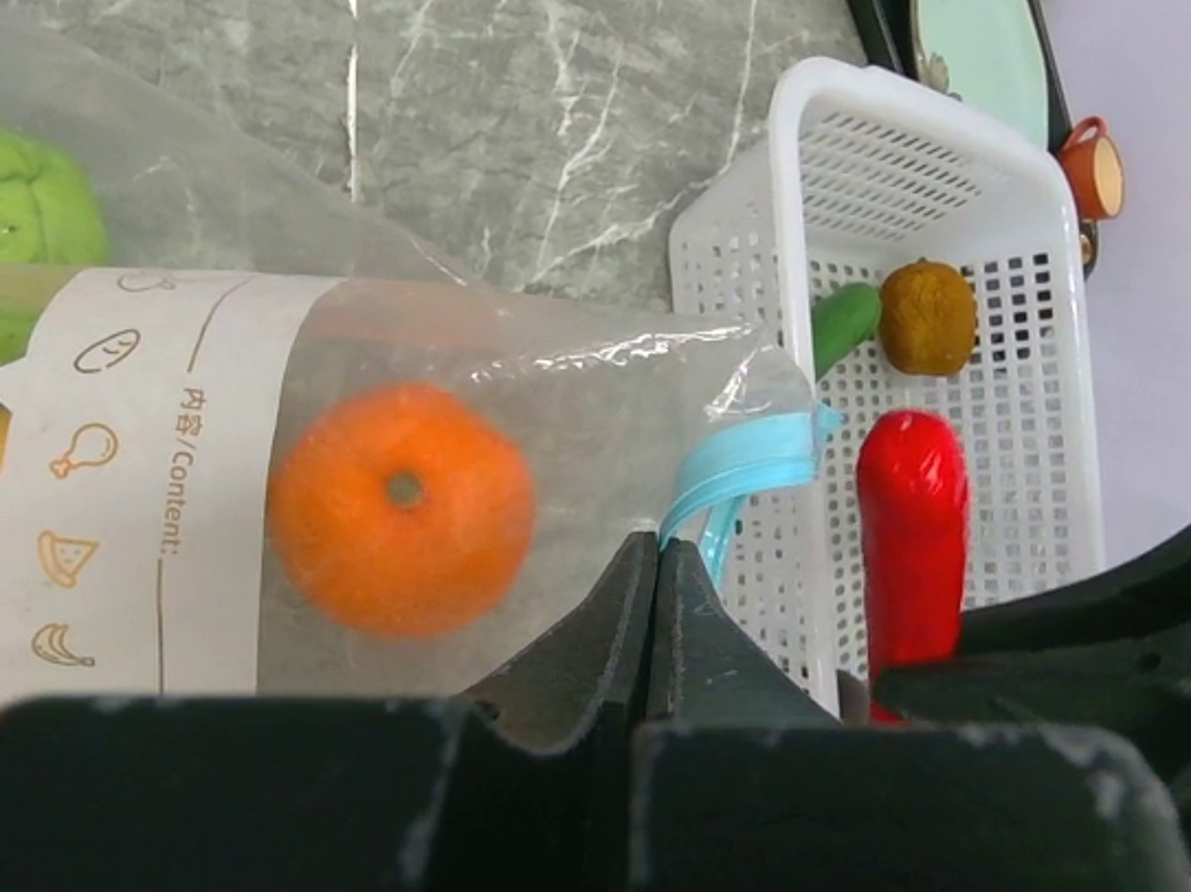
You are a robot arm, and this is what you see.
[request] Determine whether the red chili is wider than 5 centimetres. (Y/N)
[reply] N
[request] Give me the range from the camera to the red chili.
[reply] ~22.3 centimetres
